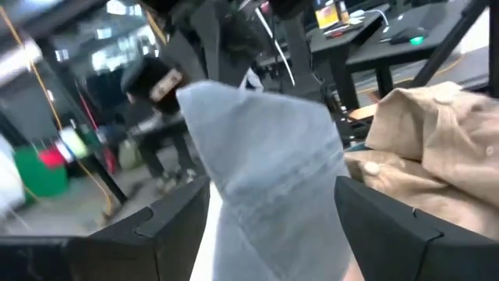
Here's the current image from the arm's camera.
Question: What distance separates the hat at pixel (435, 121) from the camera?
1) 50.5 centimeters 2) 28.0 centimeters 3) 91.1 centimeters
Answer: 2

Question: You're trying to reach the hat at pixel (435, 121). Move left or right?
1) left 2) right
Answer: 2

